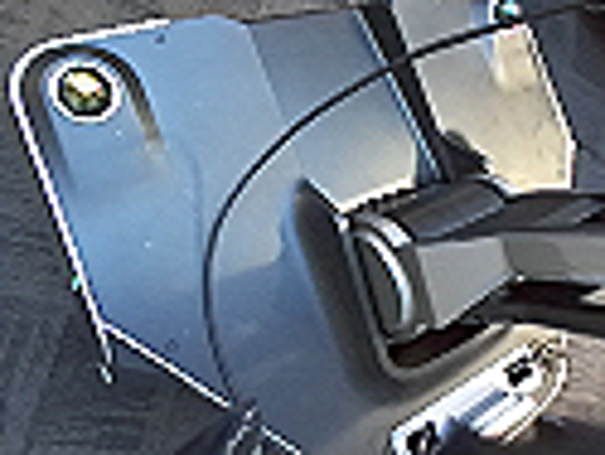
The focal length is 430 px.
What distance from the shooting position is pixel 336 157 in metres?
0.52

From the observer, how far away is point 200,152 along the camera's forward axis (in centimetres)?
43.2

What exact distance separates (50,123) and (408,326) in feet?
1.21

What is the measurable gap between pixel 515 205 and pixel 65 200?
406mm

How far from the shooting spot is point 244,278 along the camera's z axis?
42.7cm

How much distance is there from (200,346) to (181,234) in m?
0.11

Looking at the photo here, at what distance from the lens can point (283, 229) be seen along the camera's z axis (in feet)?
1.47

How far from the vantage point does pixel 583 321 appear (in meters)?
0.28

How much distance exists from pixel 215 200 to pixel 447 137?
307 millimetres

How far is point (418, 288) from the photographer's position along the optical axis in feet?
1.23

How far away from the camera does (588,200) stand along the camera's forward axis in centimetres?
33.8

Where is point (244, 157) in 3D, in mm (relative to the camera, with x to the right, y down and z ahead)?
(-59, -71, 447)

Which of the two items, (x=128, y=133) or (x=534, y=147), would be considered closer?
(x=128, y=133)

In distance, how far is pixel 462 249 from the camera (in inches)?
13.15

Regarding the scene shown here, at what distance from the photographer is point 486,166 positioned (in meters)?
0.56

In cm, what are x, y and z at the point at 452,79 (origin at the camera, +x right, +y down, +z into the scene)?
(19.7, -19.3, 56.7)

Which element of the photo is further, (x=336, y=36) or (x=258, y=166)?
(x=336, y=36)

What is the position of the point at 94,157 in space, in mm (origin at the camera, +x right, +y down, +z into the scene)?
(-187, -63, 396)

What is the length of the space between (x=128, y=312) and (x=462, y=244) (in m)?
0.29

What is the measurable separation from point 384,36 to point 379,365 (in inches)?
16.27

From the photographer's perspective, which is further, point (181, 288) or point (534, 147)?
point (534, 147)
